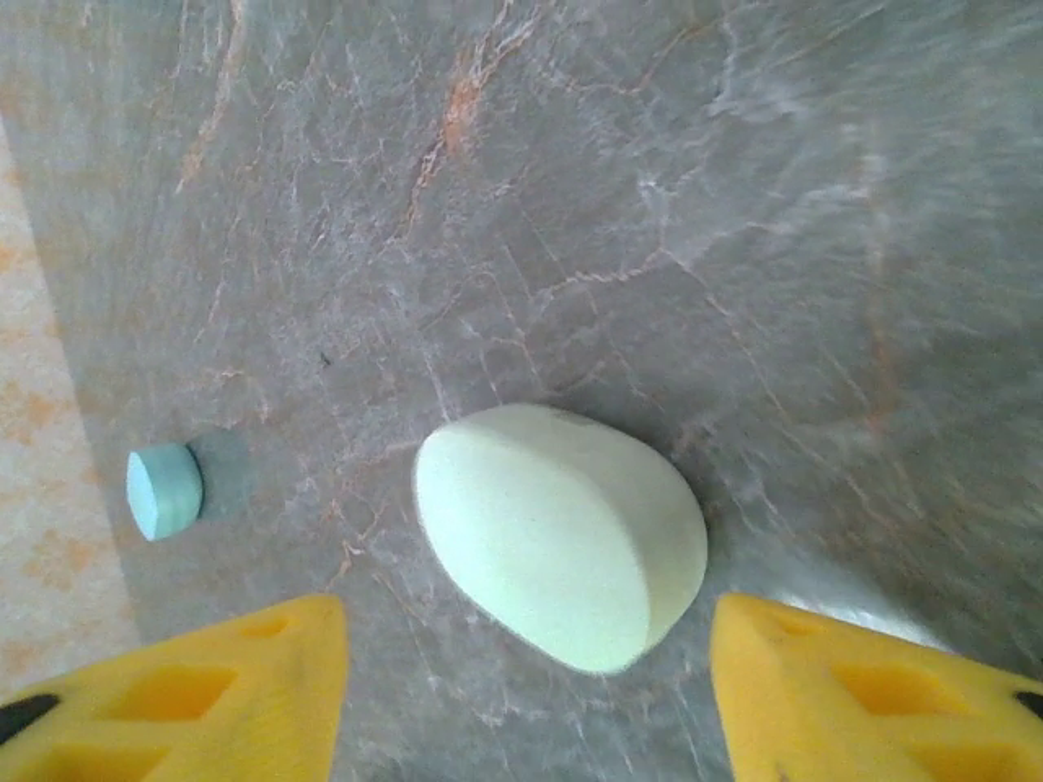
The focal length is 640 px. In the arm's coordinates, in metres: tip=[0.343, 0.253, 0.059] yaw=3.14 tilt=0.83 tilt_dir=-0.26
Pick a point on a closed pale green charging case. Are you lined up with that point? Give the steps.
Closed pale green charging case: at (561, 540)
Where the gripper would land, going straight down: (594, 587)
Error right in the picture ≈ -0.006 m
Error up in the picture ≈ 0.007 m
Picture right, in the arm's axes = (cos(yaw), sin(yaw)) = (cos(3.14), sin(3.14)) = (-1.000, 0.002)
Picture up, in the arm's axes = (-sin(yaw), cos(yaw)) = (-0.002, -1.000)
Move = error right × picture right + error up × picture up = -0.006 × (-1.000, 0.002) + 0.007 × (-0.002, -1.000) = (0.006, -0.007) m
Goal = tip + move = (0.343, 0.253) + (0.006, -0.007) = (0.349, 0.246) m
Length of the move = √(0.006² + (-0.007)²) = 0.009 m
Lined up (within 0.02 m)? 0.009 < 0.02, so yes
